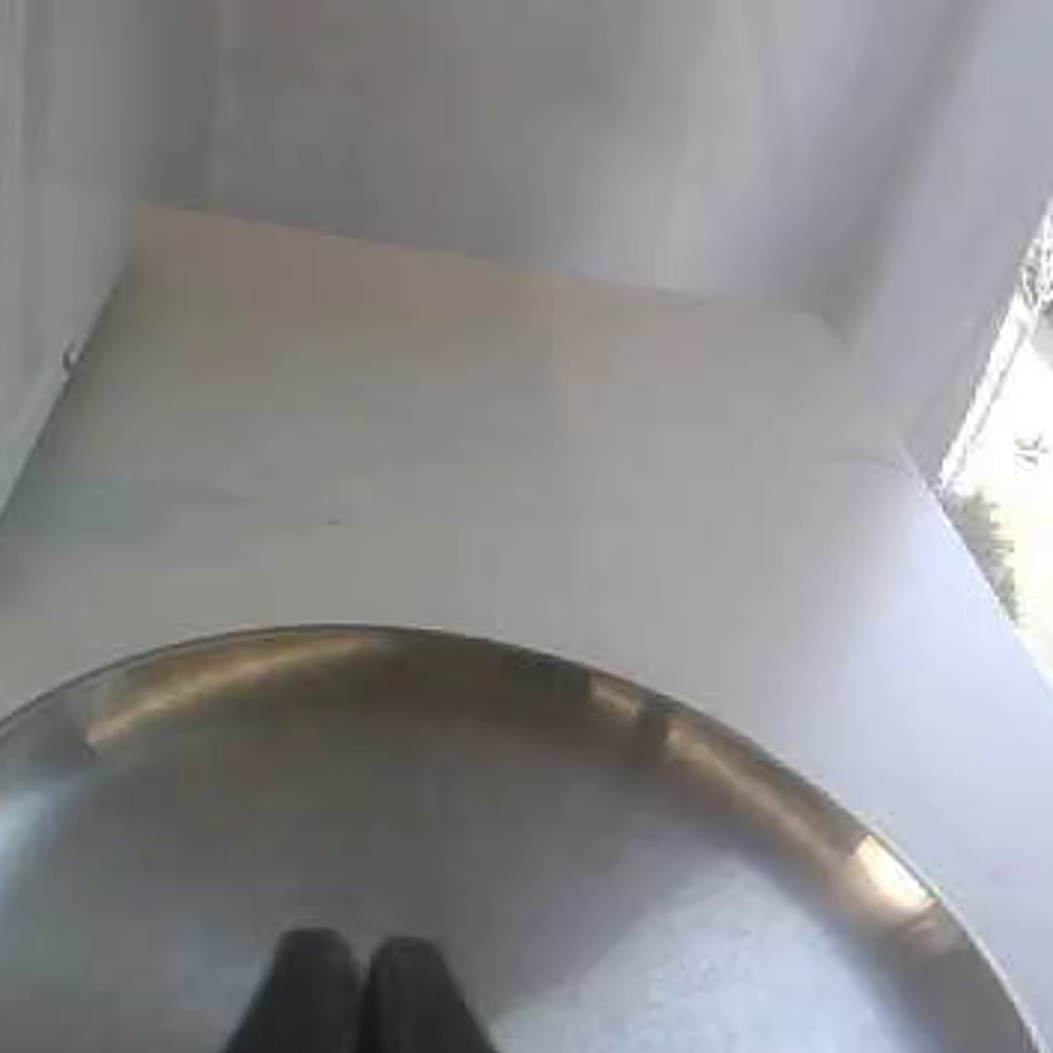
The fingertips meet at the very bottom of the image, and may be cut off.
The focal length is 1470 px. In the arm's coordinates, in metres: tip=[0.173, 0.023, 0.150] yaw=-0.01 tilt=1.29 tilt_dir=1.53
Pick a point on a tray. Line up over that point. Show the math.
Tray: at (756, 1015)
Where the gripper would land: below the image
Offset right in the image ≈ 0.114 m
Offset up in the image ≈ 0.148 m
Image right, in the arm's axes = (cos(yaw), sin(yaw)) = (cos(-0.01), sin(-0.01)) = (1.000, -0.010)
Image up, in the arm's axes = (-sin(yaw), cos(yaw)) = (0.010, 1.000)
Move = offset right * image right + offset up * image up = 0.114 * (1.000, -0.010) + 0.148 * (0.010, 1.000) = (0.115, 0.147) m
New position = tip + move = (0.173, 0.023) + (0.115, 0.147) = (0.288, 0.170) m
Length of the move = sqrt(0.115^2 + 0.147^2) = 0.187 m
Already lined up (within 0.02 m)? 0.187 >= 0.02, so no
